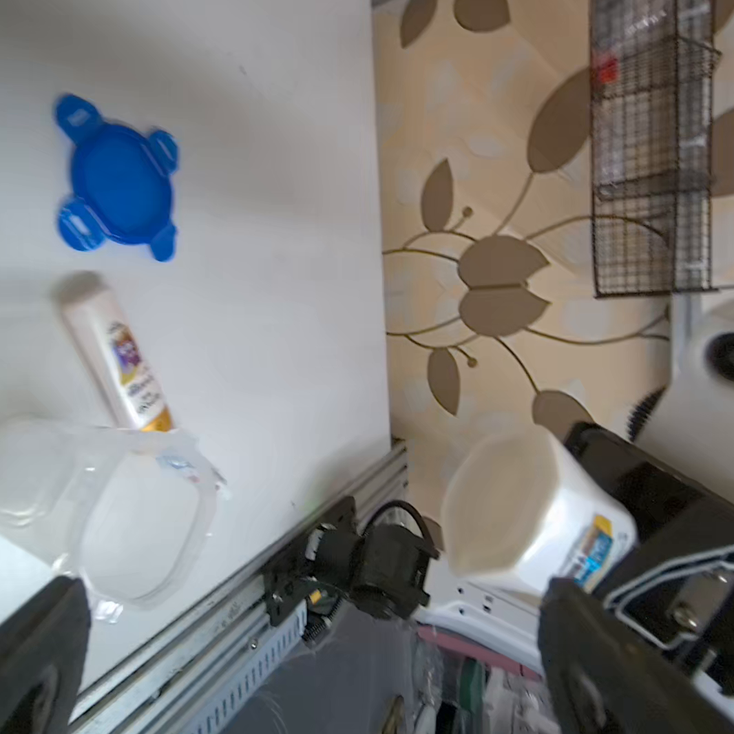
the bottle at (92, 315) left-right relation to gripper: left
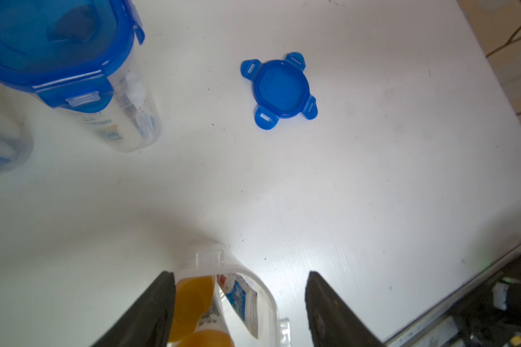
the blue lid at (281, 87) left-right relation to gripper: right
